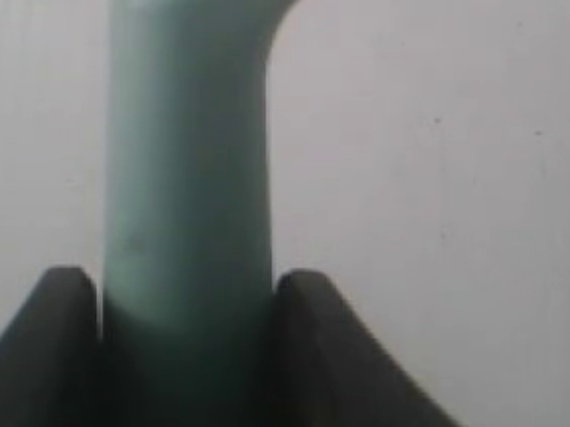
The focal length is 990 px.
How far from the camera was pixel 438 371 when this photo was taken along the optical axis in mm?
272

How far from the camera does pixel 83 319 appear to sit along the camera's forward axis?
104 mm

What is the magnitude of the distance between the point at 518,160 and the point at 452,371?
60 millimetres

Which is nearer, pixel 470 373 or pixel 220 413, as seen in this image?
pixel 220 413

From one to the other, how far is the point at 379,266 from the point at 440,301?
0.018m

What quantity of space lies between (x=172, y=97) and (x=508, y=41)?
20.1cm

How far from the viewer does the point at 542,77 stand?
0.287m

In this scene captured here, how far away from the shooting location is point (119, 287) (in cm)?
10.8

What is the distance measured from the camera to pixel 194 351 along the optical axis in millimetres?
101

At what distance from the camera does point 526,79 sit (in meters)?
0.287

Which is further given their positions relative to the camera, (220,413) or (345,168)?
(345,168)

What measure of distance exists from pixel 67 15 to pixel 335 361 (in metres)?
0.222

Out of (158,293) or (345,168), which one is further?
(345,168)

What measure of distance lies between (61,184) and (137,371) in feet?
0.624

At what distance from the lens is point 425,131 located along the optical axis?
28.4 cm

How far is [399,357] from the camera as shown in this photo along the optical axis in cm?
27.3

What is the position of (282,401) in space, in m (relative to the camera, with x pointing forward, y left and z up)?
(0.095, 0.000, -0.017)

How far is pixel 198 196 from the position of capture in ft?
0.349

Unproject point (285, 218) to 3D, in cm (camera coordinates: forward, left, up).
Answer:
(27.9, 0.0, -0.1)

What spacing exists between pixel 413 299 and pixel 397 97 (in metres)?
0.056

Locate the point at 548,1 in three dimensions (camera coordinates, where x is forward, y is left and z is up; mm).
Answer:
(291, -76, 61)
